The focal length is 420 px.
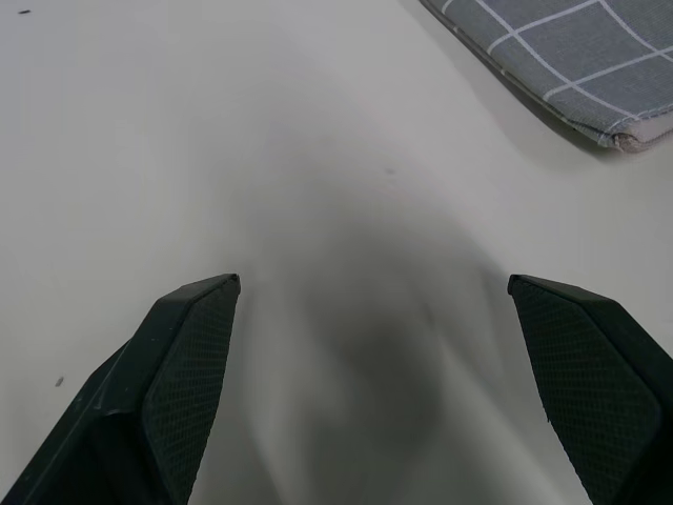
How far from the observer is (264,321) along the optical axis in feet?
0.386

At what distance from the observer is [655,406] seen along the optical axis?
5.8cm

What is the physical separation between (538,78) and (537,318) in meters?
0.096

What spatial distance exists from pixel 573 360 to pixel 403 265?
56 millimetres

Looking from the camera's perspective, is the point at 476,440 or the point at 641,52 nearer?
the point at 476,440

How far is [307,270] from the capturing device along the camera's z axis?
12.4 centimetres

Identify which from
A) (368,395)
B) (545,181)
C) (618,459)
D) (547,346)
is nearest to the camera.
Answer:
(618,459)

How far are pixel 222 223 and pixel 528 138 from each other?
10.9 cm

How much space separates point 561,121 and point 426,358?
10.3cm

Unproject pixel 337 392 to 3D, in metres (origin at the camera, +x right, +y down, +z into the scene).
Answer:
(0.000, 0.036, 0.108)

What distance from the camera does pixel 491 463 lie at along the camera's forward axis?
9.8 cm

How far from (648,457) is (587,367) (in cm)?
1.5

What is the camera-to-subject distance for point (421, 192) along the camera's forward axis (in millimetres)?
137

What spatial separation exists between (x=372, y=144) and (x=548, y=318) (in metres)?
0.087

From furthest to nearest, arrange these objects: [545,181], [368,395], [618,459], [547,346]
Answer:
[545,181] → [368,395] → [547,346] → [618,459]

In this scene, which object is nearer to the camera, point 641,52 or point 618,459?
point 618,459

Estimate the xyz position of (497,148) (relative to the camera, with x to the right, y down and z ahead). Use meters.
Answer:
(0.056, -0.037, 0.144)

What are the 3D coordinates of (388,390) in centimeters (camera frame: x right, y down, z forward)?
(1.4, 3.6, 10.9)

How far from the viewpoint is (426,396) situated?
0.353 ft

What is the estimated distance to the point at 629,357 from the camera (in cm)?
6.2

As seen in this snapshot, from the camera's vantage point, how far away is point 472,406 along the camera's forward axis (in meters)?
0.105

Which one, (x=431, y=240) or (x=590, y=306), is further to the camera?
(x=431, y=240)

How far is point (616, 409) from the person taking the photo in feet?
0.210
